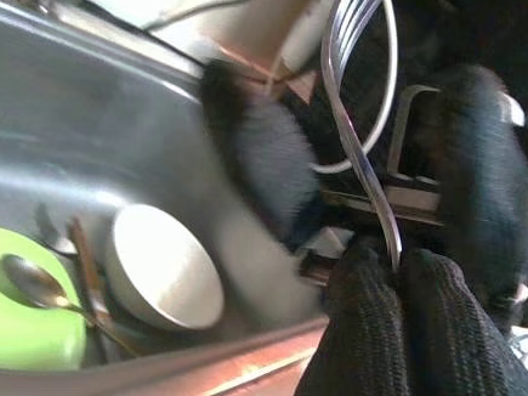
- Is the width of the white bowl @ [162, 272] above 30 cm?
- No.
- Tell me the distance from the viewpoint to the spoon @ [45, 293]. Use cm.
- That's 43.6 cm.
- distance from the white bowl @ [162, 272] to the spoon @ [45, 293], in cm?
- approx 14.8 cm
